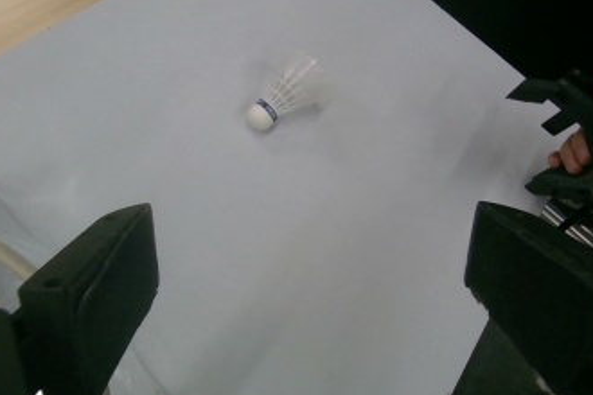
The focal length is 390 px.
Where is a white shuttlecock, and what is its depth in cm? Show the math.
Position in the image: (293, 90)
Edge pixels: (259, 130), (317, 64)
Size in pixels = √((317 − 259)² + (130 − 64)²) = 88 px
True size ≈ 8.1 cm
Distance = focal length × true size ÷ size in pixels = 390 × 8.1 ÷ 88 = 35.9 cm
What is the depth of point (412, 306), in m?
0.36
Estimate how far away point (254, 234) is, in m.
0.35
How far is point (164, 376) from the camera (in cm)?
29.2
